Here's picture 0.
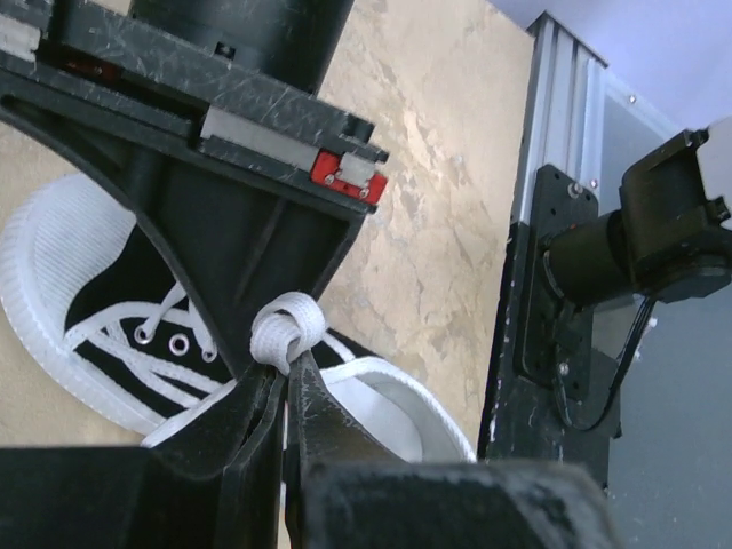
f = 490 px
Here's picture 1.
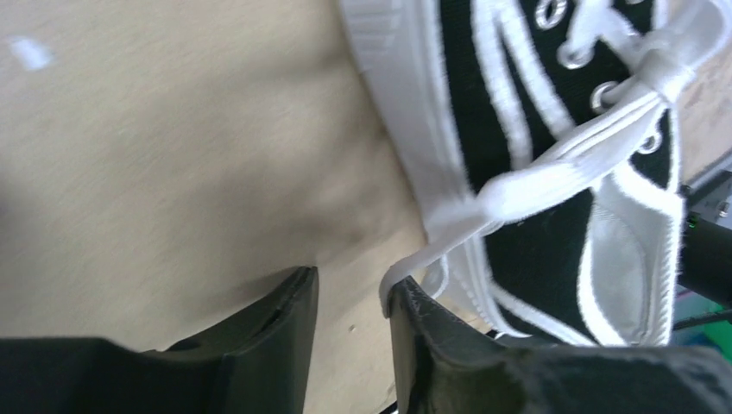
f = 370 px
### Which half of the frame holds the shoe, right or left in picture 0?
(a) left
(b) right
(a)

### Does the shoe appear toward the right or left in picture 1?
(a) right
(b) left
(a)

